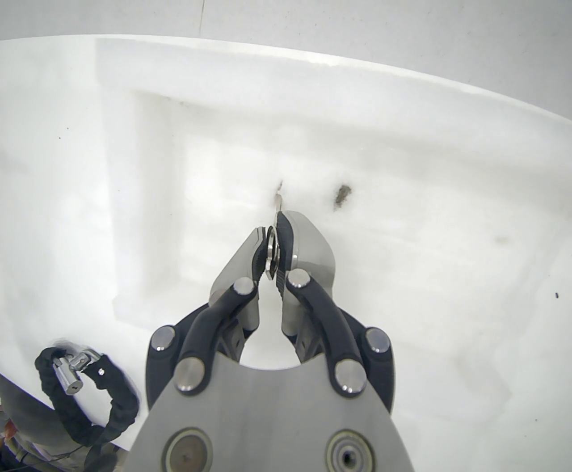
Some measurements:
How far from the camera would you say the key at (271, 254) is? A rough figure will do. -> 11 cm
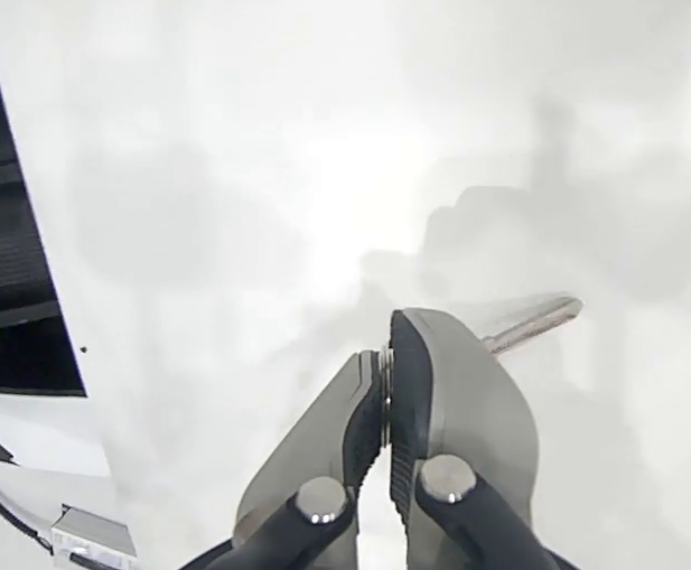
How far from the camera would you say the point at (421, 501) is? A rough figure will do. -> 8 cm
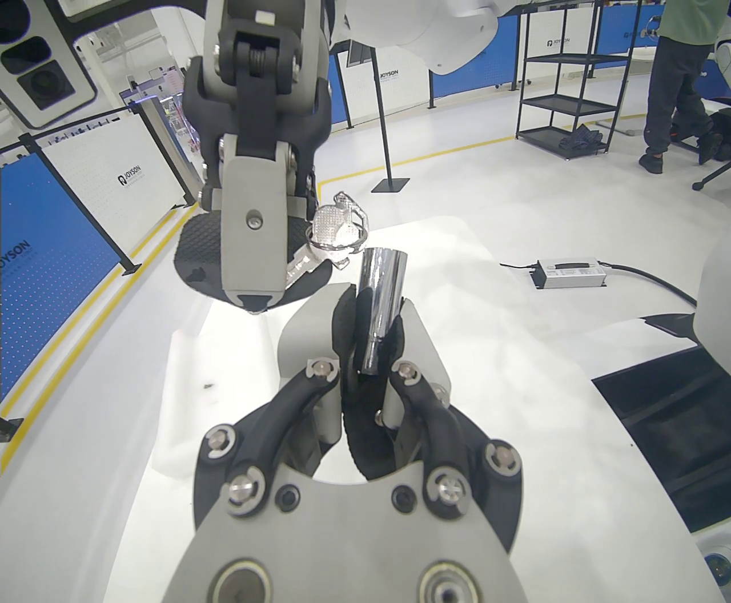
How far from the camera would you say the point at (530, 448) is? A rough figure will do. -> 29 cm
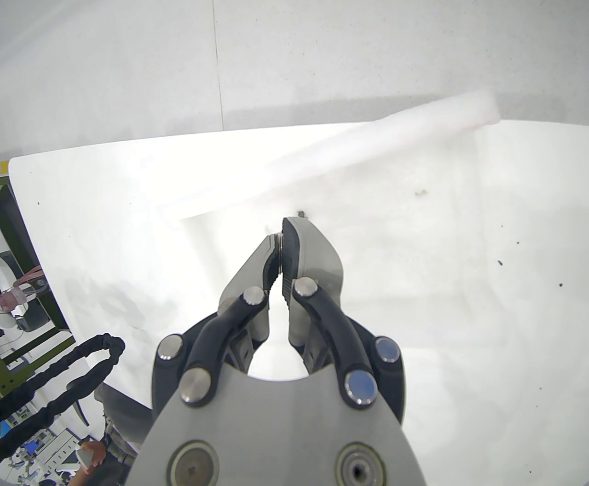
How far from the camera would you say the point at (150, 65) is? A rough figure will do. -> 82 cm
